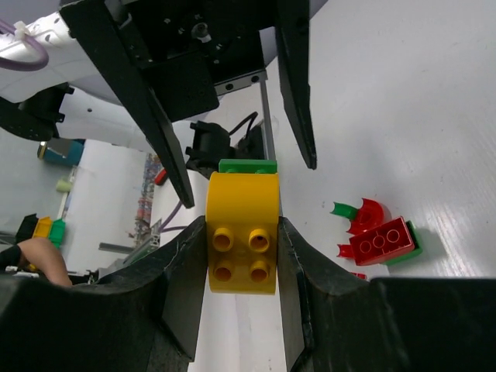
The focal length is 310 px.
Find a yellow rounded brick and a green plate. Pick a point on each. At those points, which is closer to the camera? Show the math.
Yellow rounded brick: pixel (239, 244), depth: about 13.4 cm
Green plate: pixel (248, 165), depth: about 15.8 cm
Depths: 13.4 < 15.8
Closer: yellow rounded brick
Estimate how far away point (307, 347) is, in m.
0.066
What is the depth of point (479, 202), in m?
0.286
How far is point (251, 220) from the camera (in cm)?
13.0
